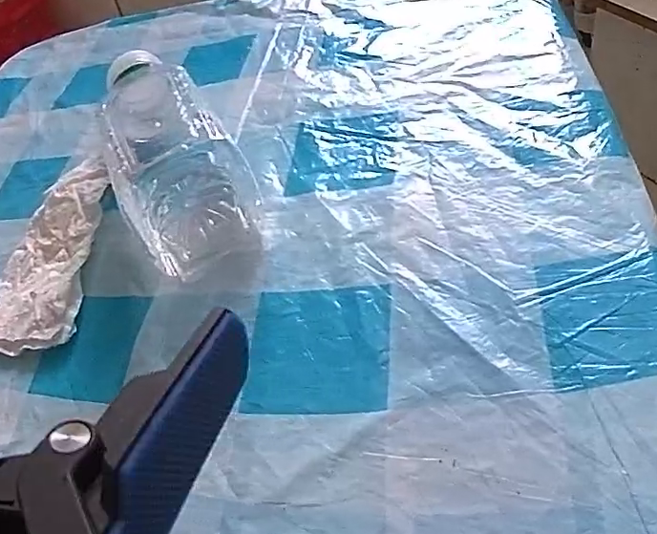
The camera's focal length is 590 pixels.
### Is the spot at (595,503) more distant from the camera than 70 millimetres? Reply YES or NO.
YES.

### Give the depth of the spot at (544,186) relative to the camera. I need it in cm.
23.7 centimetres.

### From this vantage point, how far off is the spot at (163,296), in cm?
Looks like 25.7 centimetres.

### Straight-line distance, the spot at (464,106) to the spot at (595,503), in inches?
Roughly 8.2 inches.

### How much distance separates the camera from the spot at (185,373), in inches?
Somewhere near 3.9 inches.

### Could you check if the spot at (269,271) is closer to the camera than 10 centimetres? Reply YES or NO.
NO.

